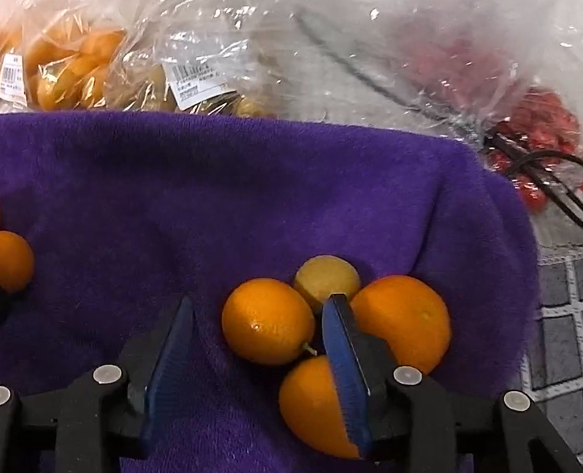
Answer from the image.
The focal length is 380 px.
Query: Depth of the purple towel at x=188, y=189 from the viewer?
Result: approximately 0.179 m
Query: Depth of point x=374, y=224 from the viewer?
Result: approximately 0.165 m
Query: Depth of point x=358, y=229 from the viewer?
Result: approximately 0.167 m
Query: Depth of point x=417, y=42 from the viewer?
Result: approximately 0.146 m
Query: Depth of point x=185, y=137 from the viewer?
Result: approximately 0.169 m
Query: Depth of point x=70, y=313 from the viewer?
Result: approximately 0.146 m
